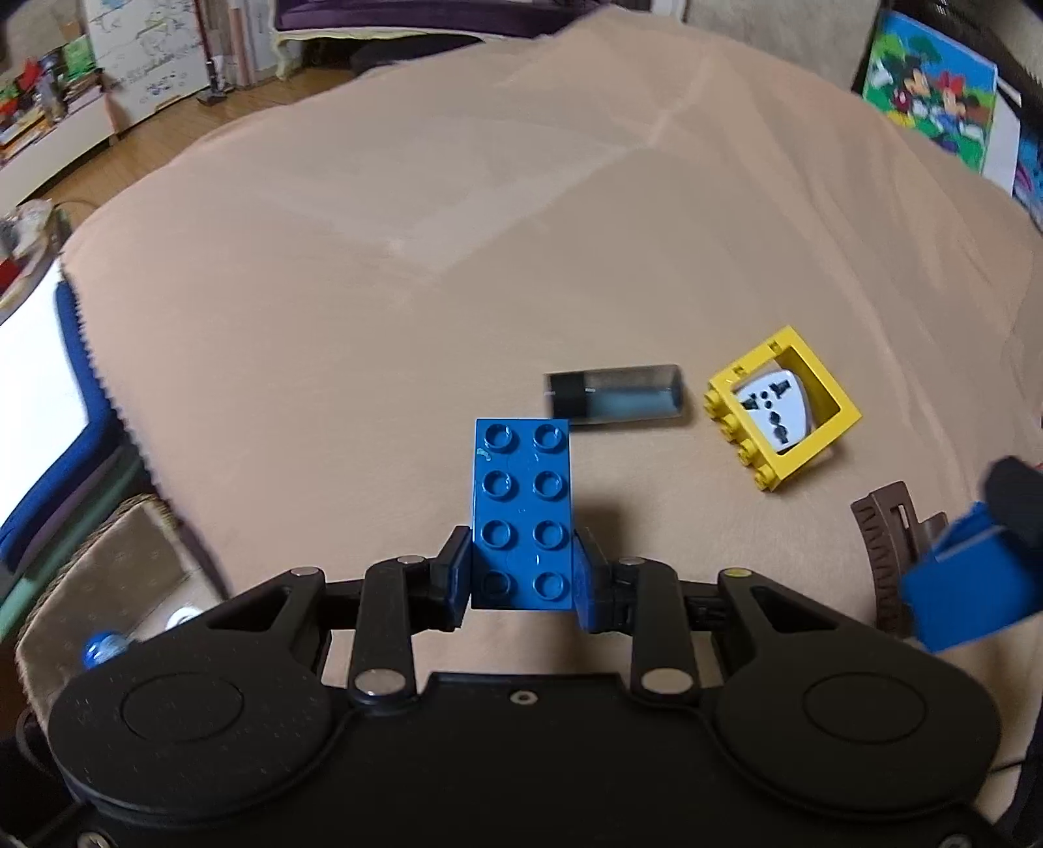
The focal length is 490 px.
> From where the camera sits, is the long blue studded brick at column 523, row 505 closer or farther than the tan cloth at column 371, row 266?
Closer
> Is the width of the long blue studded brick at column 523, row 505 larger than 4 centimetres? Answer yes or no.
No
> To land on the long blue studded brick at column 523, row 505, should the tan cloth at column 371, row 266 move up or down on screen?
Down
